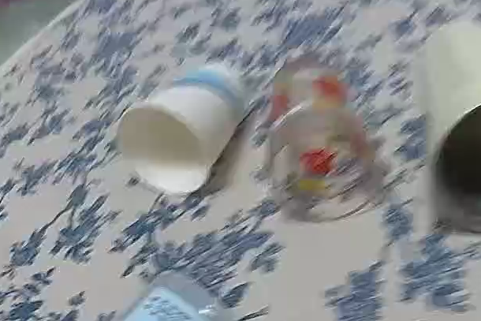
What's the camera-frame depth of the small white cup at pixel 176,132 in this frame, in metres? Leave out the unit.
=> 0.300
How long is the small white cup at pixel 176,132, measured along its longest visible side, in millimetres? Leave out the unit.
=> 95
